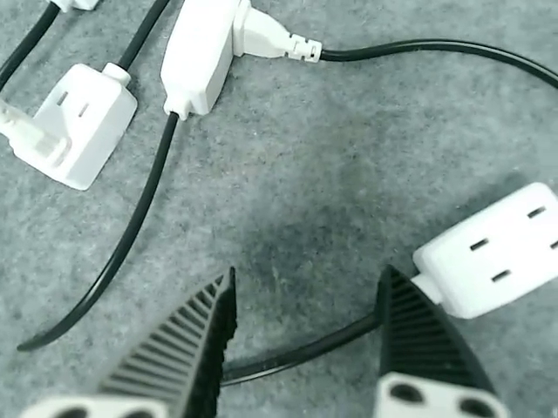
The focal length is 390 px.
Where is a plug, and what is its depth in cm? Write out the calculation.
Location: (497, 256)
Endpoints: (472, 217), (518, 298)
Apparent size = sqrt((518 - 472)^2 + (298 - 217)^2) = 93 px
Actual size: about 3.0 cm
Distance from the camera = focal length * actual size / apparent size = 390 * 3.0 / 93 = 12.6 cm
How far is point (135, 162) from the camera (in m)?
0.178
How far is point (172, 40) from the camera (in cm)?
15.4
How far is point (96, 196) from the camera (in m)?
0.177
